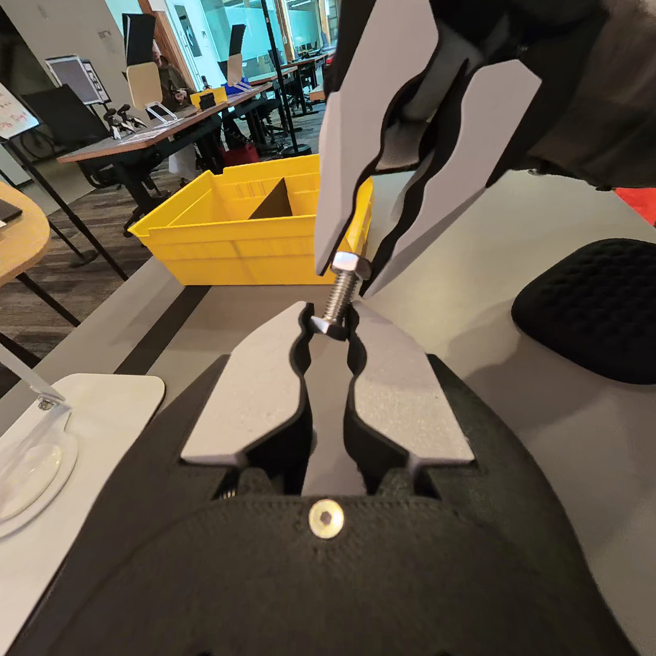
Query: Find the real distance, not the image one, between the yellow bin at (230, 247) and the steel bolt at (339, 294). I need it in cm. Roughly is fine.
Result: Best guess: 28cm.
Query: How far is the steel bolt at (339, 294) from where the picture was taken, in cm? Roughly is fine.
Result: Depth: 11cm.
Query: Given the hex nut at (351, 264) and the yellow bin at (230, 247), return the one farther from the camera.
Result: The yellow bin is deeper.
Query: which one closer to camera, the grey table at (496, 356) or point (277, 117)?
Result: Looks like the grey table at (496, 356).
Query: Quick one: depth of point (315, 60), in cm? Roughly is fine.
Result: Estimated at 437cm.
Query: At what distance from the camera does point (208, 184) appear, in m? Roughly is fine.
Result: Looks like 0.49m.
